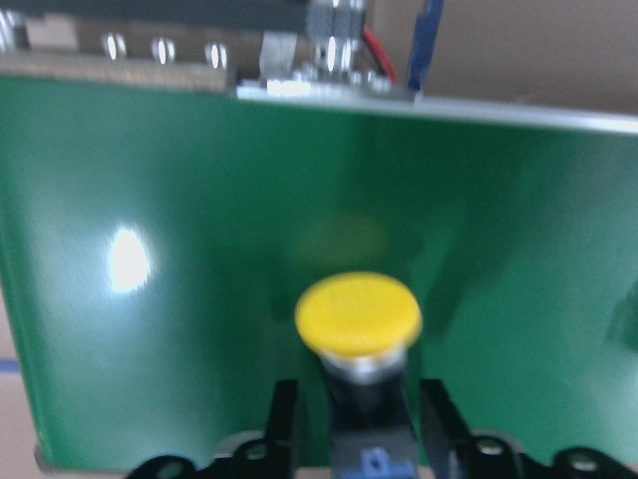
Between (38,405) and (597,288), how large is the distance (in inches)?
8.34

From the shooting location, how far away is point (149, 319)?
15.9 cm

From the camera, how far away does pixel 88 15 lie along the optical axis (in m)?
0.13

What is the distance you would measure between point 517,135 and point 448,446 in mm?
93

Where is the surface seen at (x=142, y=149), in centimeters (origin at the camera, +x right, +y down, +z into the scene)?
(-5.2, -2.7, 13.4)

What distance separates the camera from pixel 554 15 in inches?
7.76

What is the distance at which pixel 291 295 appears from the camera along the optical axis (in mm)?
160

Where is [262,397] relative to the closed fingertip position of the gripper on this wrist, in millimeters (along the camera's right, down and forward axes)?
(-35, 3, 18)

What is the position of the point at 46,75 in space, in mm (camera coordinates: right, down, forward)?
(-74, -45, 124)

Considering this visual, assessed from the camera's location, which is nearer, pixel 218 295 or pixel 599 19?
pixel 218 295

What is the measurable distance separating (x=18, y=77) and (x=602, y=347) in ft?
0.72

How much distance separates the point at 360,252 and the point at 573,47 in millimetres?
141

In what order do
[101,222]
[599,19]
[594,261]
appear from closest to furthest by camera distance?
[101,222]
[594,261]
[599,19]

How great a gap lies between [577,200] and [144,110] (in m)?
0.14

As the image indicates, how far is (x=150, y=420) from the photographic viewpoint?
7.00 inches

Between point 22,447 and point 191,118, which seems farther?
point 22,447

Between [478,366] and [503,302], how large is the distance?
0.097 ft

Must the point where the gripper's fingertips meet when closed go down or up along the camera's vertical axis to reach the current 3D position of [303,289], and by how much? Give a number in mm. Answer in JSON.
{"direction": "up", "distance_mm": 41}

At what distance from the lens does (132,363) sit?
16.6cm

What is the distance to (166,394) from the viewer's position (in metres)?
0.17

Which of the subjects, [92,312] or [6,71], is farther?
[92,312]

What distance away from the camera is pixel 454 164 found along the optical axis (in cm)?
14.5

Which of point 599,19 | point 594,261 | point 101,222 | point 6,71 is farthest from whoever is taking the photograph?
point 599,19

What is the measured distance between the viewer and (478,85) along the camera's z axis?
207 millimetres

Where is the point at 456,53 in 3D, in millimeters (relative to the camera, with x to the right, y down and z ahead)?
(58, -81, 200)

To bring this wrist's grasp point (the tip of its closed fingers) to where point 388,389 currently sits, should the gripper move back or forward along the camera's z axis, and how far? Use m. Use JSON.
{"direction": "back", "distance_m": 0.020}

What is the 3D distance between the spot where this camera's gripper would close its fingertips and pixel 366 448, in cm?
2.4
